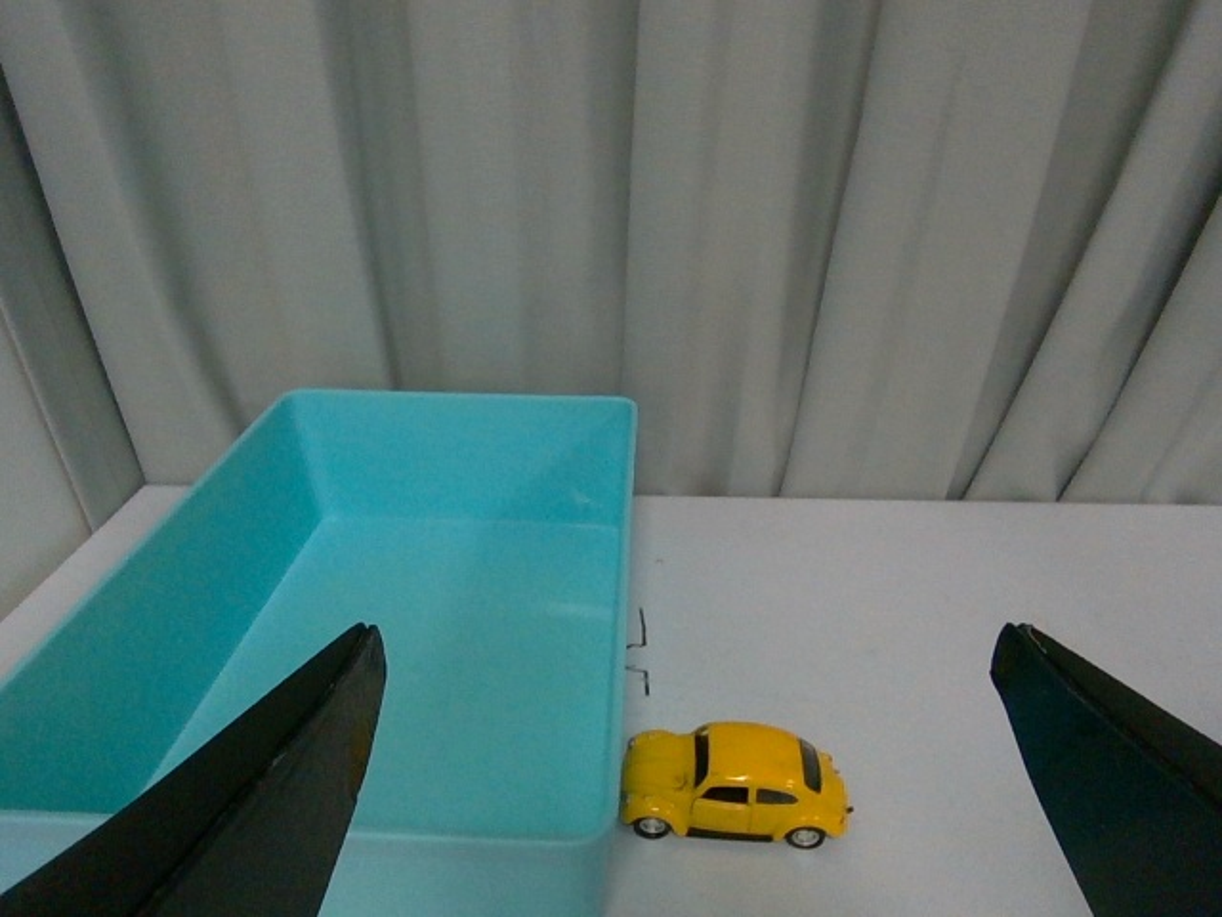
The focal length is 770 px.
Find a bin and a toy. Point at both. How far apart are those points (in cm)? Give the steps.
Bin: at (478, 660), depth ≈ 44.3 cm
Toy: at (736, 780), depth ≈ 33.5 cm
Offset in the image plane ≈ 13.5 cm
Depth offset = 44.3 - 33.5 = 10.8 cm
Straight-line distance = √(offset in the image plane² + depth offset²) = √(13.5² + 10.8²) = 17.3 cm
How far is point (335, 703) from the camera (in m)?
0.08
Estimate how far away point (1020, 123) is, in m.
0.43
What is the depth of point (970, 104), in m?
0.43
